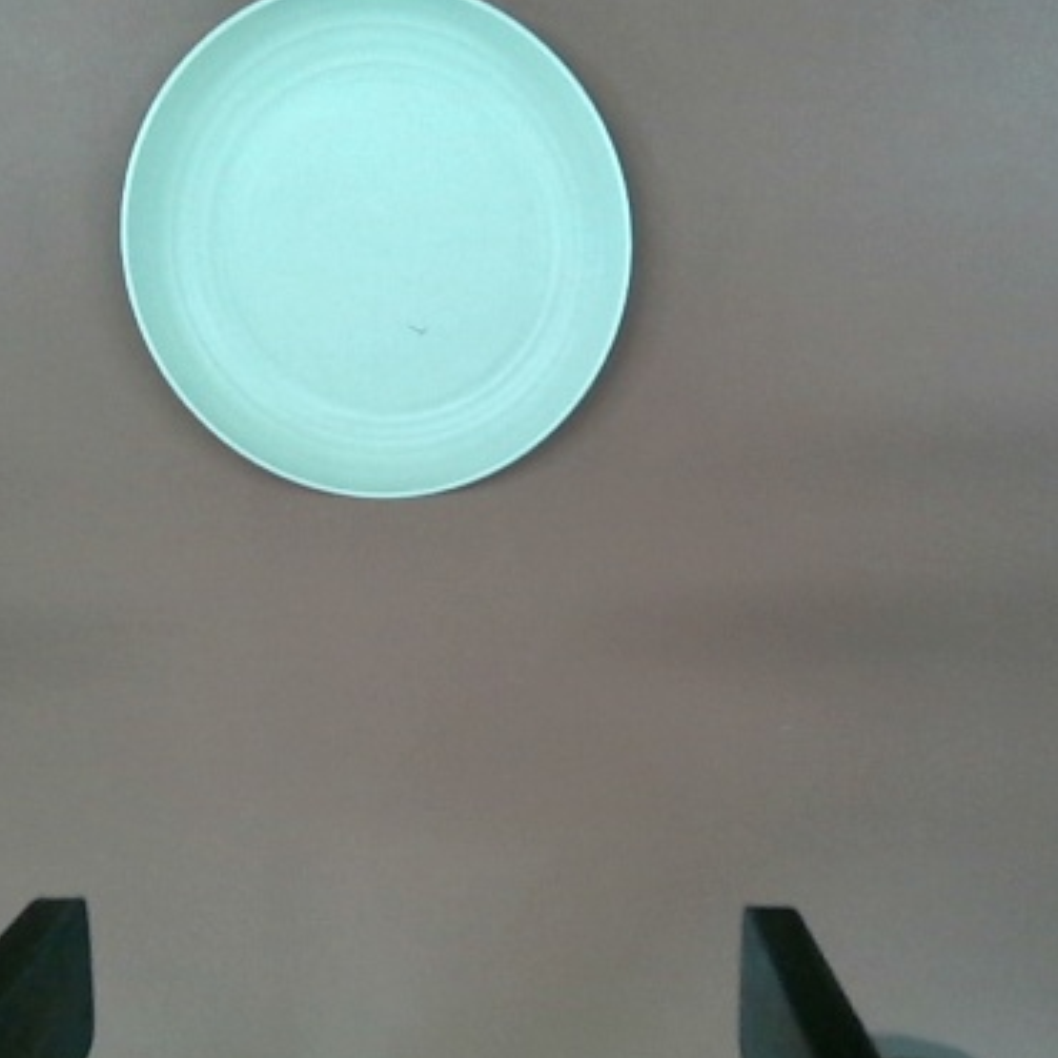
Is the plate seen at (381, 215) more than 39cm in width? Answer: no
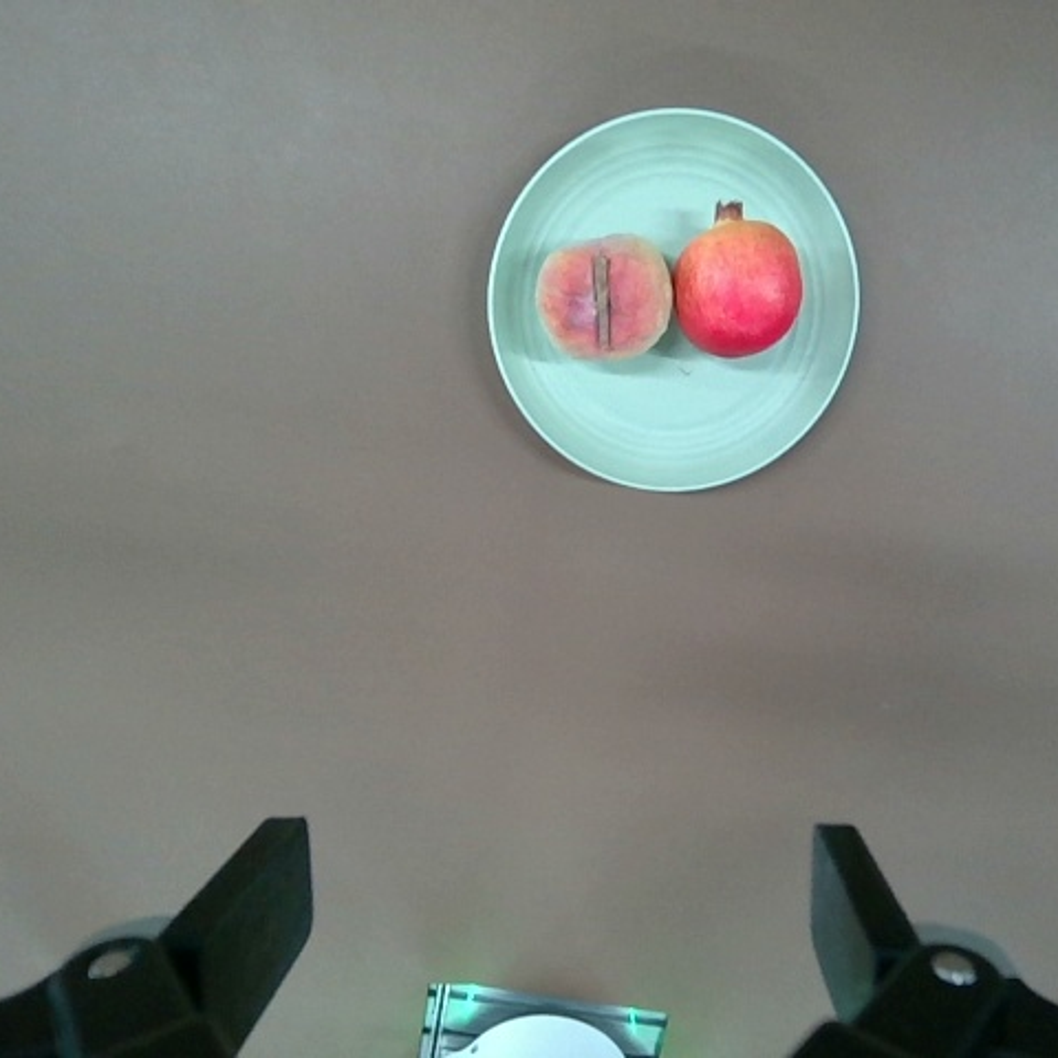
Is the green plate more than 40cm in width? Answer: no
